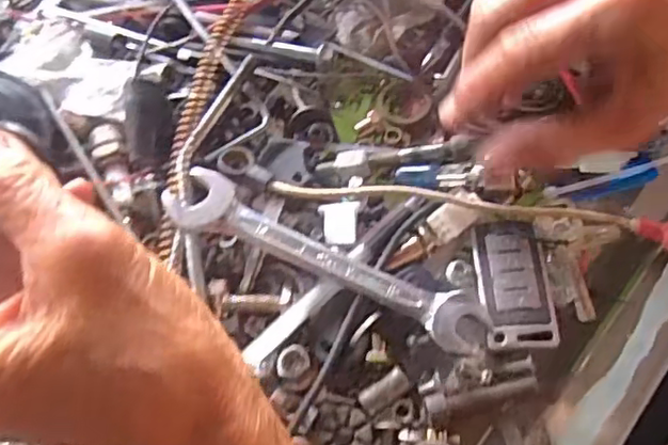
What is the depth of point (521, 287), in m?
0.283
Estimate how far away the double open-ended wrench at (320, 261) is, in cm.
28.0
